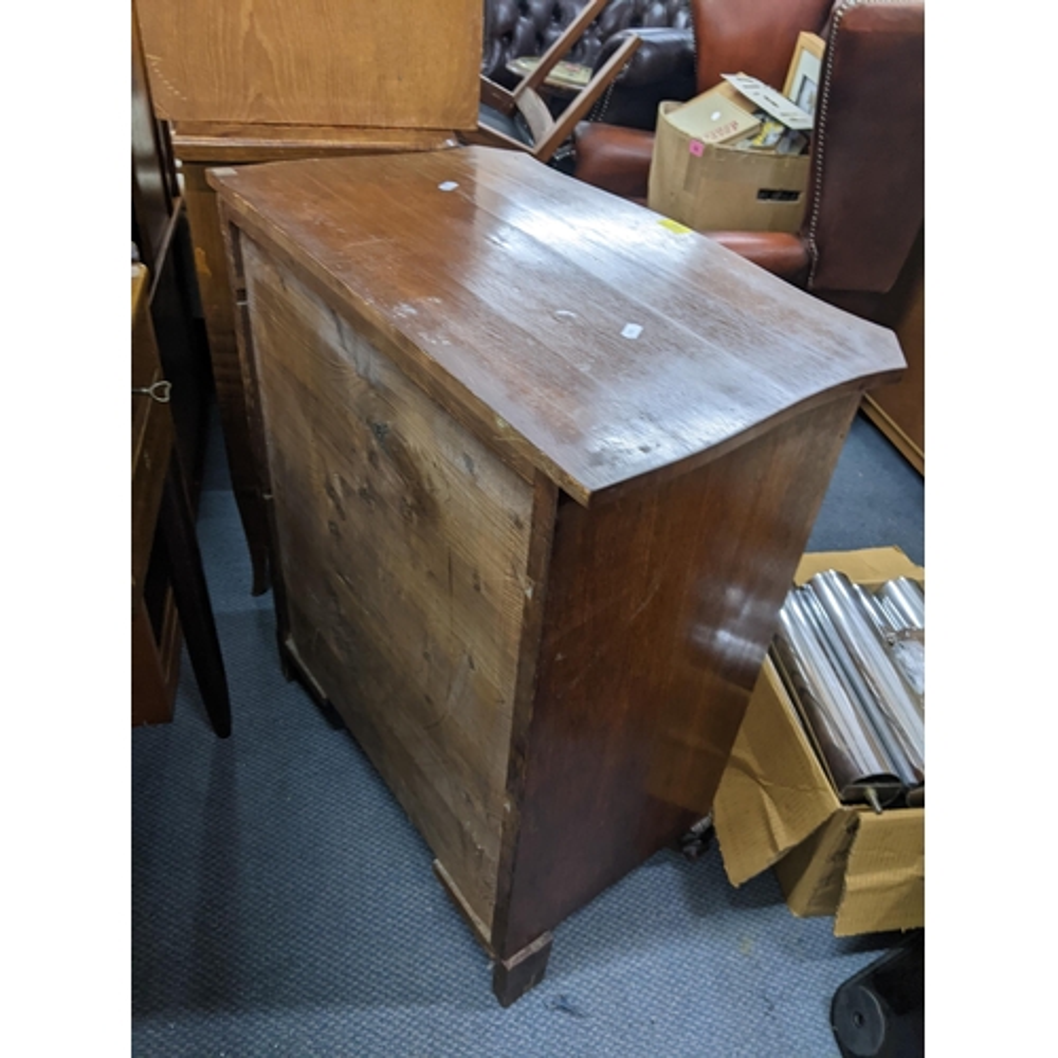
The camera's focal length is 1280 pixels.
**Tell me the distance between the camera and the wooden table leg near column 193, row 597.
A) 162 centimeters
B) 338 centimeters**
A

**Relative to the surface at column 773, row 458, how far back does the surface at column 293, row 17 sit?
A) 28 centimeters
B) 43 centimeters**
A

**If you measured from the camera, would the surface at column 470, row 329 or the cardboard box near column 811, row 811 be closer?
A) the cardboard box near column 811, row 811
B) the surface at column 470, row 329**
B

